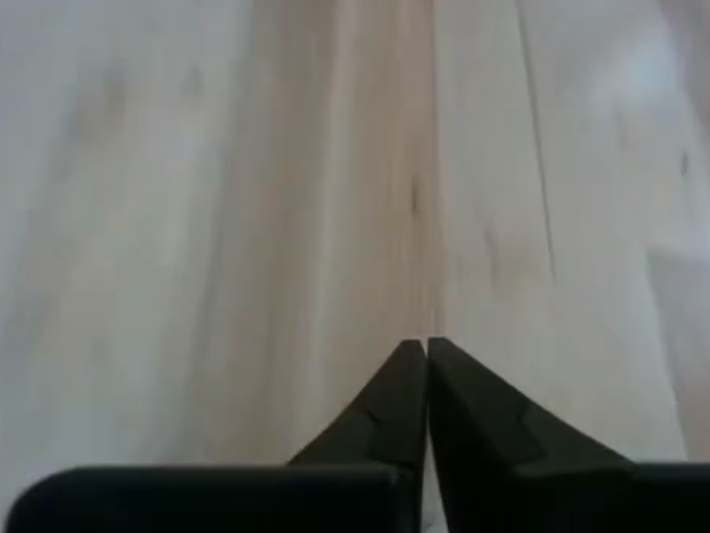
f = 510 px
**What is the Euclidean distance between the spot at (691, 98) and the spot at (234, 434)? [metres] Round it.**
0.26

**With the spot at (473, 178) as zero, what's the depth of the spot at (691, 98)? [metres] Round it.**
0.05

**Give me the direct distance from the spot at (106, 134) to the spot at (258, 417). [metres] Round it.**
0.11

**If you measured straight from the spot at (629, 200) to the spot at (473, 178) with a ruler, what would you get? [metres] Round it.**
0.07

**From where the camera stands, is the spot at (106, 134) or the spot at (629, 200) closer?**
spot at (106, 134)

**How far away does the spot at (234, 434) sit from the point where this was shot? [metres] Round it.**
0.14

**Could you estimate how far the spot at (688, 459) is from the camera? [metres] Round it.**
0.17

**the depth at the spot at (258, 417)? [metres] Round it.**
0.15

